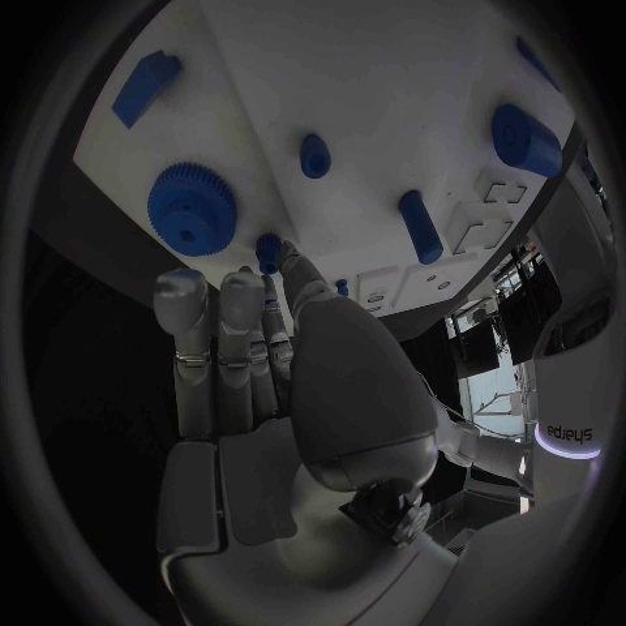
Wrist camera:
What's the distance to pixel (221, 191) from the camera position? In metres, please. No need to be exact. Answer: Depth: 0.09 metres.
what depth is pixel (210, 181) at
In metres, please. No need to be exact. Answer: 0.08 metres from the camera.
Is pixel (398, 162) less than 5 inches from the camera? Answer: yes
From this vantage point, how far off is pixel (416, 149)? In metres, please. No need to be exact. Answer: 0.07 metres or so.
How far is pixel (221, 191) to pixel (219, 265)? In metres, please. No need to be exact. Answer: Approximately 0.08 metres.
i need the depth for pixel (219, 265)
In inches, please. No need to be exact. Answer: It's roughly 6 inches from the lens.
